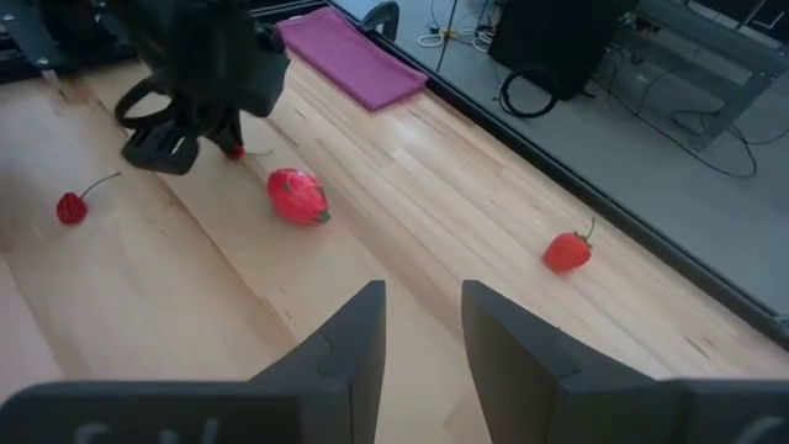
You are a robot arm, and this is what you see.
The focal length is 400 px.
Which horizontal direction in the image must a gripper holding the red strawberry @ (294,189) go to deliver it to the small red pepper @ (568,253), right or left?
Right
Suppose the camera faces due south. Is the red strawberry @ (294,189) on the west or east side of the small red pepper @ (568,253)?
East
